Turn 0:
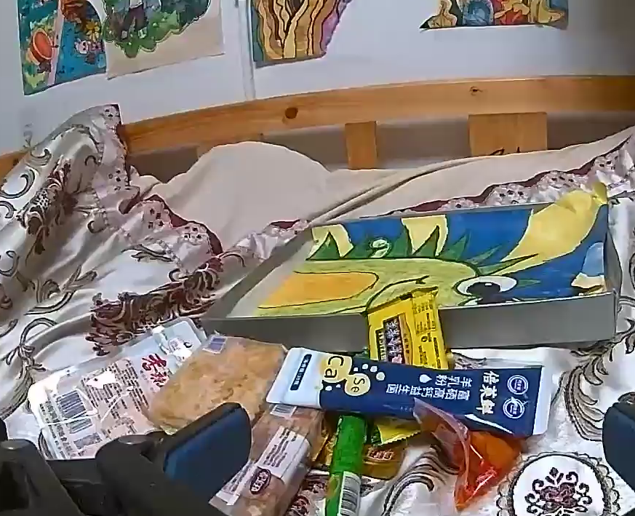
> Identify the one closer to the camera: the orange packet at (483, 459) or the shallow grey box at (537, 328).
the orange packet
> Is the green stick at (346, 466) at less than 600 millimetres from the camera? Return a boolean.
true
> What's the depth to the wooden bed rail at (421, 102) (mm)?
784 millimetres
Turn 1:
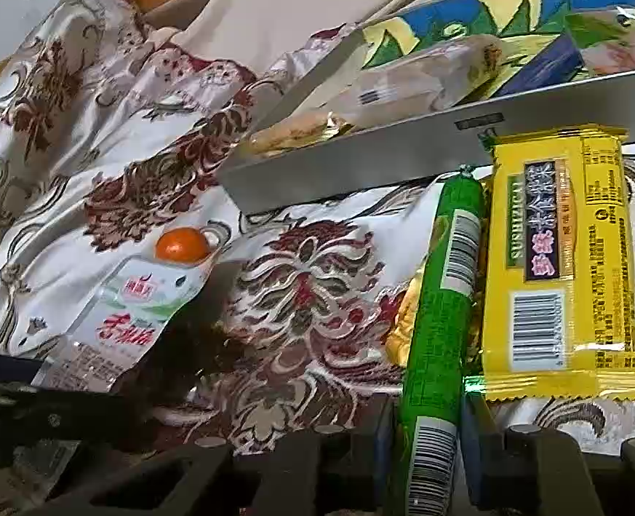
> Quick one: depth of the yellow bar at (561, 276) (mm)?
161 millimetres
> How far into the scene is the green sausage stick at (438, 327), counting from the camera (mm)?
165 millimetres
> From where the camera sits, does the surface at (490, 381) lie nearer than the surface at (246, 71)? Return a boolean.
true
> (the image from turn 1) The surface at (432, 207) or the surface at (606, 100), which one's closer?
the surface at (606, 100)
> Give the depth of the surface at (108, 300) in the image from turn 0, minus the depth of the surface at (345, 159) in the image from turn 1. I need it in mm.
270 millimetres
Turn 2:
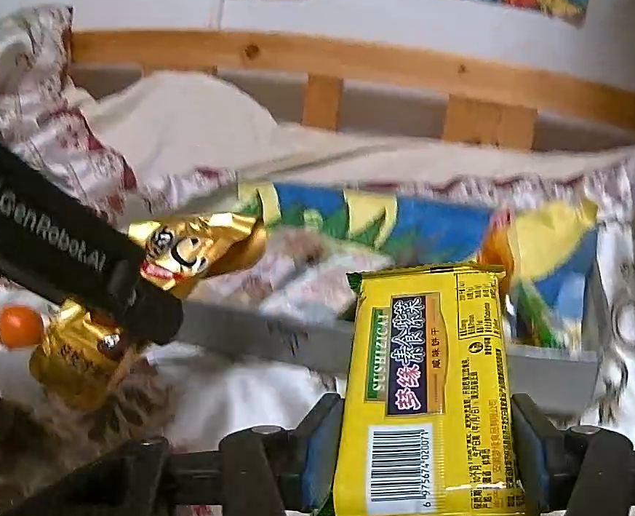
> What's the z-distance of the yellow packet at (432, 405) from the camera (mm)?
135 millimetres
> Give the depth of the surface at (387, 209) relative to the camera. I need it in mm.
514 millimetres
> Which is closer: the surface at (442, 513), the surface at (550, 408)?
the surface at (442, 513)
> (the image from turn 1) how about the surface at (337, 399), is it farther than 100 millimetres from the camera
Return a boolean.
true
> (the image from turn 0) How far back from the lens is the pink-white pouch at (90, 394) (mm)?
384 millimetres
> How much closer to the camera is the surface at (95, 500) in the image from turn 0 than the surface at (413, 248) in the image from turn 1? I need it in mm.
144 millimetres
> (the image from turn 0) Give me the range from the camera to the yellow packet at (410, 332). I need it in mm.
358 millimetres
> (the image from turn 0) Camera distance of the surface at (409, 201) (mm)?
701 millimetres
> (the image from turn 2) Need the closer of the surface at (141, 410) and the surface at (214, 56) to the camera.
the surface at (141, 410)
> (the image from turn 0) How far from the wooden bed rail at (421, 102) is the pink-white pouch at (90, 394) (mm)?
615 millimetres
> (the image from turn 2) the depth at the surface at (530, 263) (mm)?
426 millimetres
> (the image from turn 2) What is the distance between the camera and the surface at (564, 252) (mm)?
411 millimetres
